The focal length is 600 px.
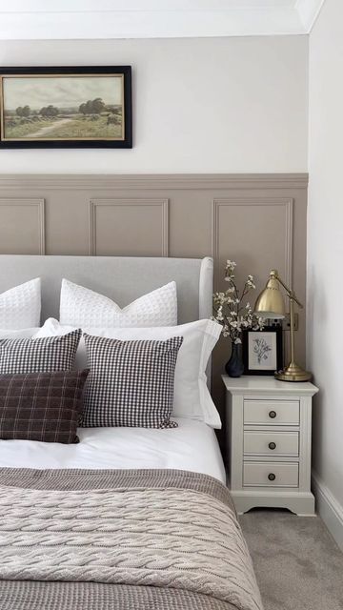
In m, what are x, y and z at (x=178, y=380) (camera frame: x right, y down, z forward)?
(0.03, 0.35, 2.79)

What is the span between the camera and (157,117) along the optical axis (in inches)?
135

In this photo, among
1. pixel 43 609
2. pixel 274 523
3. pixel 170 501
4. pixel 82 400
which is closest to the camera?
pixel 43 609

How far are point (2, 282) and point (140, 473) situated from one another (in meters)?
1.77

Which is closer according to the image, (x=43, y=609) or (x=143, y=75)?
(x=43, y=609)

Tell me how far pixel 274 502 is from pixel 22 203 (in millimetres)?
2156

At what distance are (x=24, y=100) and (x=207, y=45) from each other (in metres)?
1.09

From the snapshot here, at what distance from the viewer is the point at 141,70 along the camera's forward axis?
3432 millimetres

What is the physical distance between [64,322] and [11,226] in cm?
78

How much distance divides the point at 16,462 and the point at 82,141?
1993 mm

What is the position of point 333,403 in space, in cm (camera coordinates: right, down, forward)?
(79, 48, 291)

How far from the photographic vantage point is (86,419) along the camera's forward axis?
2.54 meters

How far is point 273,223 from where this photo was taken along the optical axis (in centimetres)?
345

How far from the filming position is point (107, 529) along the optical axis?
1439mm

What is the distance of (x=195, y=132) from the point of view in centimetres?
343

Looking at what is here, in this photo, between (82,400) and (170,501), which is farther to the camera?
(82,400)

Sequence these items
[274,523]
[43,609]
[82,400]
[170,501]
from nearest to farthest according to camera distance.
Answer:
[43,609] → [170,501] → [82,400] → [274,523]

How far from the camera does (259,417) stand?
10.1 ft

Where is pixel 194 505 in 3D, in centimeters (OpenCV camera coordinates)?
(6, 55, 163)

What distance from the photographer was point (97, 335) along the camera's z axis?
2855 millimetres

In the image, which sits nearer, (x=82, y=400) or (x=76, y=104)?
(x=82, y=400)

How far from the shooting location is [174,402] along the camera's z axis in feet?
9.09

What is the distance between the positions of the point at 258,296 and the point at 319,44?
1.36 meters
